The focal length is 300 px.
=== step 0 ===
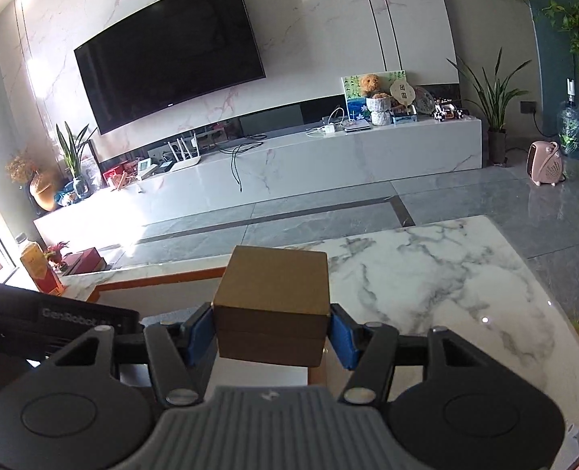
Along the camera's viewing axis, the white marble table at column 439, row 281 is 0.4 metres out.
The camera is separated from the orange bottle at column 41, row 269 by 0.5 metres.
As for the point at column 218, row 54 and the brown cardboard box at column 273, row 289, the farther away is the point at column 218, row 54.
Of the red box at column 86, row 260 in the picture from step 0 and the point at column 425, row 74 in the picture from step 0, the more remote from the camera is the point at column 425, row 74 in the picture from step 0.
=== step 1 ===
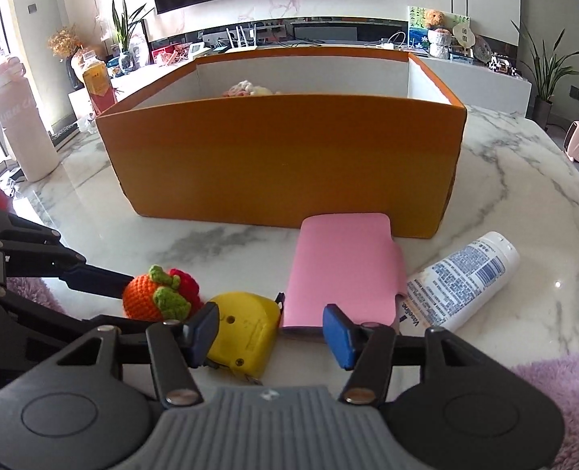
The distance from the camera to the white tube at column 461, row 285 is 0.2 metres.
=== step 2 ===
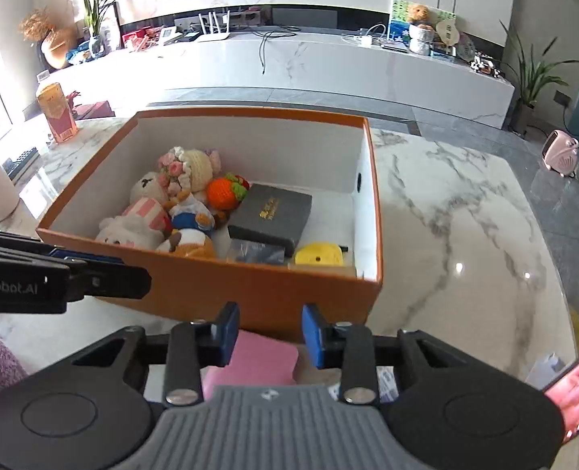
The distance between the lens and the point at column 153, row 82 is 1.7 metres.
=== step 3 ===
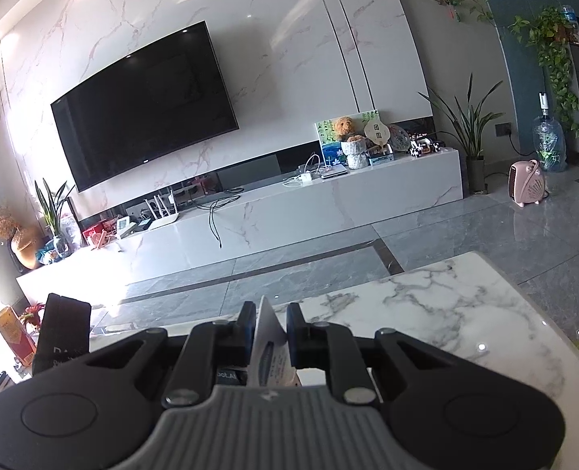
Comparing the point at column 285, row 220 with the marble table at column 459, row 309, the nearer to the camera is the marble table at column 459, row 309.
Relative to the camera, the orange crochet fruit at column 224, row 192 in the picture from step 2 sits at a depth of 0.3 metres.
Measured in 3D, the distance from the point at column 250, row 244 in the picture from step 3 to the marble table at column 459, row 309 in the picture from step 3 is 1.4 metres.
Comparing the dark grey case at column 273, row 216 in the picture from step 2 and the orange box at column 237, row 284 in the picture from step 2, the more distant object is the dark grey case.
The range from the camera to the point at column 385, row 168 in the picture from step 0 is 1.6 metres.
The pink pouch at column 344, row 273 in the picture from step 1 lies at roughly 0.2 metres from the camera.
